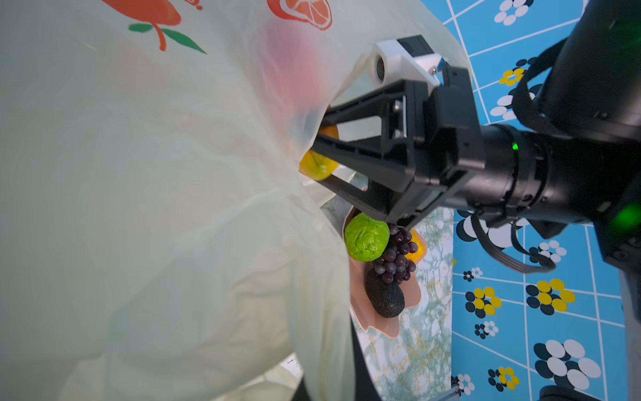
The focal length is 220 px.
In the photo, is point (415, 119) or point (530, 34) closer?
point (415, 119)

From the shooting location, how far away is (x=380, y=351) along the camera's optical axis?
1.465 feet

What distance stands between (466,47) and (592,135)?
20.23 inches

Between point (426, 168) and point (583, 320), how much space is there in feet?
2.53

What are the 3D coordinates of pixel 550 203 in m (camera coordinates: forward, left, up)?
(0.139, -0.133, -0.010)

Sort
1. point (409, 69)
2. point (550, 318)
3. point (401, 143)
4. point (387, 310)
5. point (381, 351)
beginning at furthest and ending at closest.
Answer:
point (550, 318) > point (381, 351) > point (387, 310) > point (409, 69) > point (401, 143)

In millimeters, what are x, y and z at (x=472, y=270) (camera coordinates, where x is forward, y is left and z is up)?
(740, -454, -262)

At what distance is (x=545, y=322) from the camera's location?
23.25 inches

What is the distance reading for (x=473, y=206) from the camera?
0.482 feet

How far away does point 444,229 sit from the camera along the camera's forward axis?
0.72 meters

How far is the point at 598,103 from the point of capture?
0.378 ft

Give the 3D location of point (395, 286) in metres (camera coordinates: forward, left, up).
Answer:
(0.380, -0.104, -0.159)

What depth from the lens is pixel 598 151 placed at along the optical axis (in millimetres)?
135

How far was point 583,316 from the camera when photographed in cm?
54.8

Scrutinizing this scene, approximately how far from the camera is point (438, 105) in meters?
0.12

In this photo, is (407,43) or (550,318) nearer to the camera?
(407,43)

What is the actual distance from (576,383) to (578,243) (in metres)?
0.31

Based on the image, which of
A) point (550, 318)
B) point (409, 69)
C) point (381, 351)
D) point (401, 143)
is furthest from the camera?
point (550, 318)

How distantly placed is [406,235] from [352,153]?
0.909 ft

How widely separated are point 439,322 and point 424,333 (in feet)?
0.29

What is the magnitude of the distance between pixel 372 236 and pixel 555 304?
64.2 cm

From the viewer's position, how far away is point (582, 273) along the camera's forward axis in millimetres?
572

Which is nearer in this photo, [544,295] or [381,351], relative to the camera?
[381,351]
